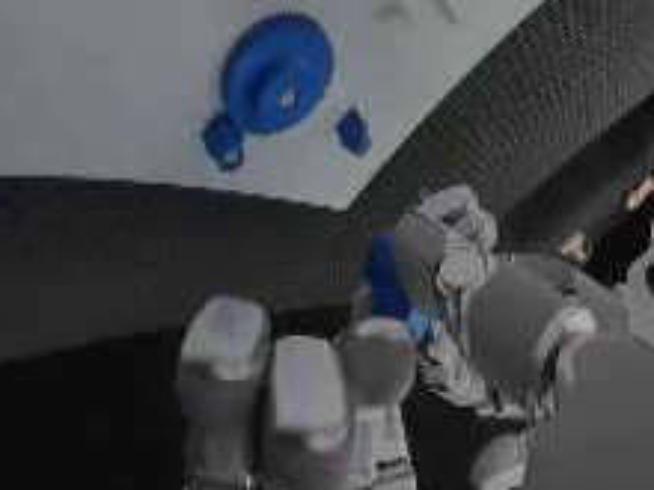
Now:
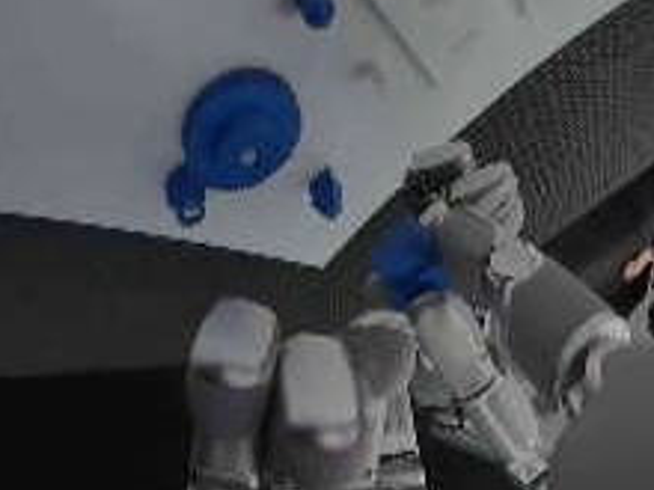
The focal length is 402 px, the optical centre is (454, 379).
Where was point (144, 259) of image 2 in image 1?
[179, 213]
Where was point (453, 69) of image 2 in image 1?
[473, 5]
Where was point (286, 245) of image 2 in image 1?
[315, 187]
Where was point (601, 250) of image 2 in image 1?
[604, 181]
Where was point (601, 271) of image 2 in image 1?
[604, 203]
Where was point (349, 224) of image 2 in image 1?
[372, 163]
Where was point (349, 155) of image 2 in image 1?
[375, 94]
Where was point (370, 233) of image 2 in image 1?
[392, 174]
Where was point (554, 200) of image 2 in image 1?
[559, 132]
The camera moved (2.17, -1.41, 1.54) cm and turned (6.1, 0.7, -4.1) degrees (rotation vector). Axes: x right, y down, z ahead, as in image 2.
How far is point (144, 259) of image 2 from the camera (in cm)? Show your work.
Same point in image 1: (179, 213)
Lens distortion: too large to triangulate
Depth by eye ≈ 20.3 cm
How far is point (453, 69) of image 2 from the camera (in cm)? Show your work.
Same point in image 1: (473, 5)
Lens distortion: too large to triangulate
Depth by eye ≈ 21.4 cm
